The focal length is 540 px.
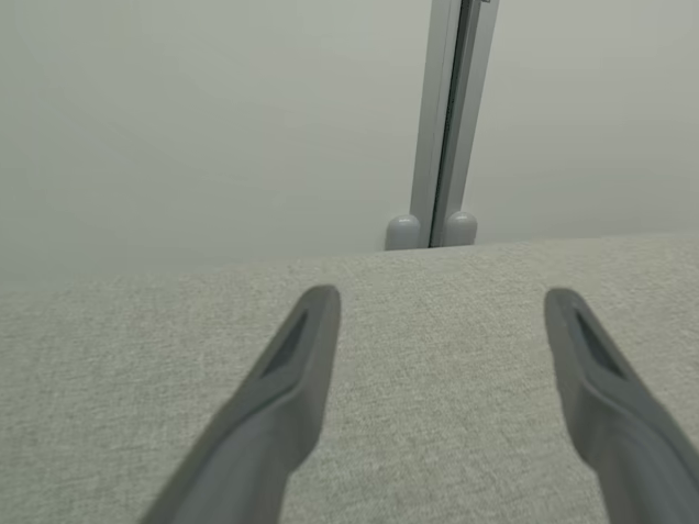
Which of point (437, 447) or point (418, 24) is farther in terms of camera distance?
point (418, 24)

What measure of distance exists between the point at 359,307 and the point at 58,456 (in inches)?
5.02

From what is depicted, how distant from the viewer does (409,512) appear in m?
0.159

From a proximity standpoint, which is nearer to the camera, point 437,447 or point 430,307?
point 437,447

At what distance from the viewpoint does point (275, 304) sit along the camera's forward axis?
10.44 inches

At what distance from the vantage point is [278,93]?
0.516 m

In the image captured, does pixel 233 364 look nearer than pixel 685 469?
No

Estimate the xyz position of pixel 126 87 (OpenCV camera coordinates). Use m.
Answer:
(-0.184, -0.148, 0.495)

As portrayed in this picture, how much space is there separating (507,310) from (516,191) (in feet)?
1.303

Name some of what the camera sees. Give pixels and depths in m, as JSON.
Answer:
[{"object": "upright post", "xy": [448, 85], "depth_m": 0.547}]

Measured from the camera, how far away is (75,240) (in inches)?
22.02

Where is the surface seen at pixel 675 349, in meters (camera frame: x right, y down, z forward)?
(0.148, 0.041, 0.221)

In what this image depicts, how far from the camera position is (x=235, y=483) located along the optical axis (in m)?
0.071

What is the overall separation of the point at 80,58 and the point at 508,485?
1.553 feet

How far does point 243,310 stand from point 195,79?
1.012ft

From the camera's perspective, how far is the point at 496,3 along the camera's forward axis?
0.500m

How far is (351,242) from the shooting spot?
61.2cm

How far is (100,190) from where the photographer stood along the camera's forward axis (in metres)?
0.539
